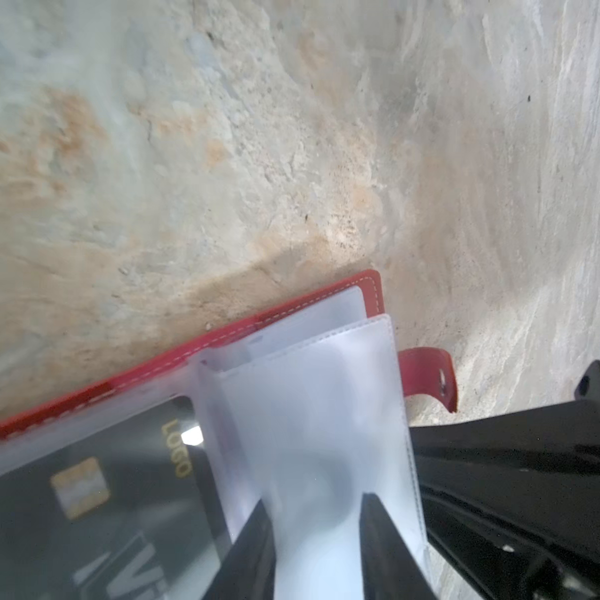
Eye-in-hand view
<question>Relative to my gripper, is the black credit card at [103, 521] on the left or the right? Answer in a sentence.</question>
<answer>For alignment with the black credit card at [103, 521], the direction of travel is left.</answer>
